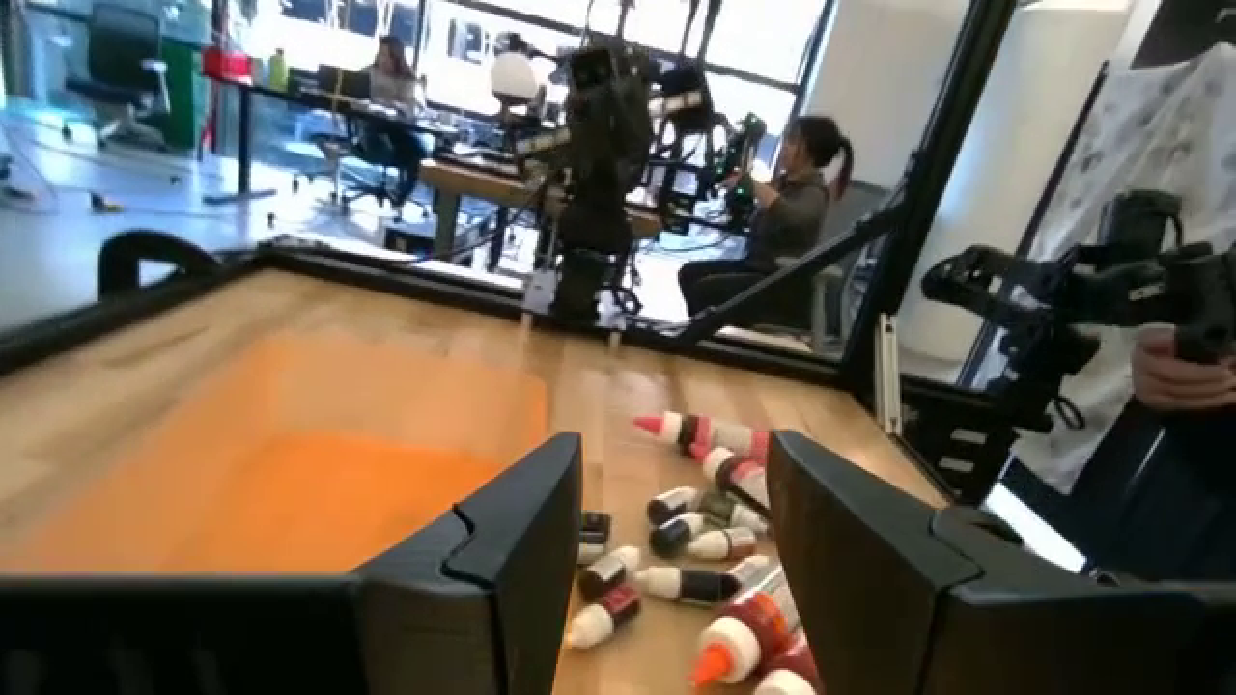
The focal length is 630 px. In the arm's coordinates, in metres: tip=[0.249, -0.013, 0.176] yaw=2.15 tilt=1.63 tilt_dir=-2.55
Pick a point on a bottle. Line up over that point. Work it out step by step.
Bottle: pixel (744, 638)
Spot straight below the gripper: below the image
Gap right in the image ≈ 0.089 m
Gap up in the image ≈ 0.154 m
Image right, in the arm's axes = (cos(yaw), sin(yaw)) = (cos(2.15), sin(2.15)) = (-0.547, 0.837)
Image up, in the arm's axes = (-sin(yaw), cos(yaw)) = (-0.837, -0.547)
Move = gap right · image right + gap up · image up = 0.089 · (-0.547, 0.837) + 0.154 · (-0.837, -0.547) = (-0.178, -0.010) m
New position = tip + move = (0.249, -0.013) + (-0.178, -0.010) = (0.071, -0.023) m
Distance to move = √((-0.178)² + (-0.010)²) = 0.178 m
Lined up before moving (within 0.02 m)? 0.178 ≥ 0.02, so no
